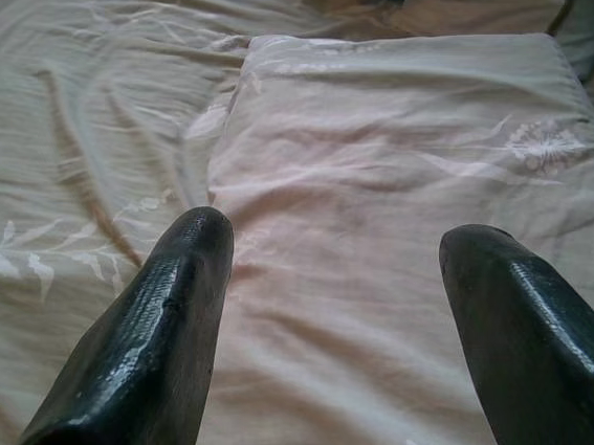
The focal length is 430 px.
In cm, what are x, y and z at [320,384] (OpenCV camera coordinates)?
(1.3, 8.9, 23.2)

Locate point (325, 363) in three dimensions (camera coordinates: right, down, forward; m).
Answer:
(0.016, 0.080, 0.239)

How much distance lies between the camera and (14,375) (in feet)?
0.999

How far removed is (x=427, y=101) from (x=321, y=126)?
0.103 metres

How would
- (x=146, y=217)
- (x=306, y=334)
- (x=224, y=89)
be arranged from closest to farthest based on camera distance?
1. (x=306, y=334)
2. (x=146, y=217)
3. (x=224, y=89)

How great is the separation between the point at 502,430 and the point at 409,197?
0.818ft

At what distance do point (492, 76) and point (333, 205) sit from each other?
8.61 inches

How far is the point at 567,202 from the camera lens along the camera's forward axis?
31.4 cm

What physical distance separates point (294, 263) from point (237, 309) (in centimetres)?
4.7

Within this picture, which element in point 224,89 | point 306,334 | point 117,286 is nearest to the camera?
point 306,334

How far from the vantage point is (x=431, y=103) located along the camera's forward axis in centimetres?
37.3

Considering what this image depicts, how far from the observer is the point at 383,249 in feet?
0.942

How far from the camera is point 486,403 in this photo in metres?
0.082

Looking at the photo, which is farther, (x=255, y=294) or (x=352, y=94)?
(x=352, y=94)

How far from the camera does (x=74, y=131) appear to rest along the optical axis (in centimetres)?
44.7

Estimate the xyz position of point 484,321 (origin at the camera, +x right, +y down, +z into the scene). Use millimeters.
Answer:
(36, 19, 81)

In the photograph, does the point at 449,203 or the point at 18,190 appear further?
the point at 18,190

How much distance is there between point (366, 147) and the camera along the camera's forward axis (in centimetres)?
34.1

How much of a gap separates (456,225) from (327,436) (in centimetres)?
16.8

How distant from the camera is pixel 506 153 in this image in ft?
1.121

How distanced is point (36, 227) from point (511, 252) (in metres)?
0.398

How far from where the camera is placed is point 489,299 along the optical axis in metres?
0.078

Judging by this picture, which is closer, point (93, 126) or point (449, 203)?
point (449, 203)
